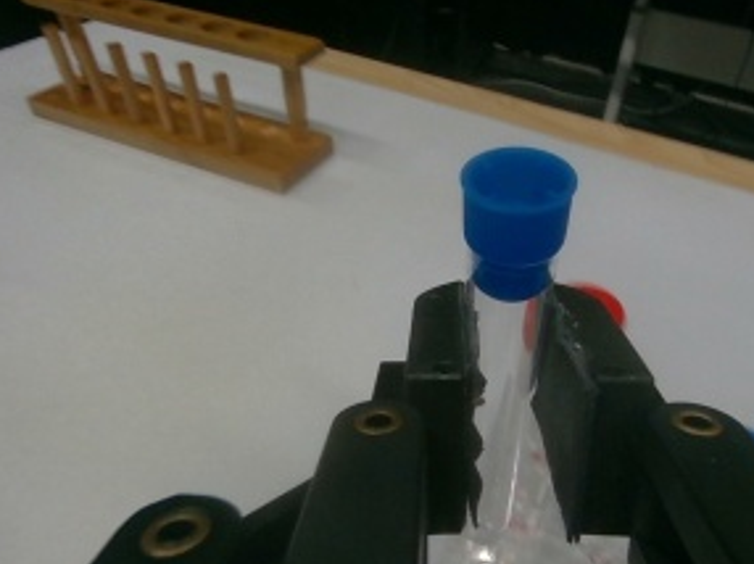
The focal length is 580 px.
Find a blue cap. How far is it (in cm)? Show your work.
Position in the image: (520, 180)
Edge pixels: (519, 148), (519, 299)
Apparent span = 299 - 148 = 151 px
Real span ~ 2.0 cm
Depth = focal length * real span / apparent span = 580 * 2.0 / 151 = 7.7 cm
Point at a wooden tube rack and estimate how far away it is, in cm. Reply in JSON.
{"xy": [264, 151], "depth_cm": 41.2}
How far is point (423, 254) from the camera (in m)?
0.36
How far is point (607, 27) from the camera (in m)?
2.06
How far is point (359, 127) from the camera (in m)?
0.48
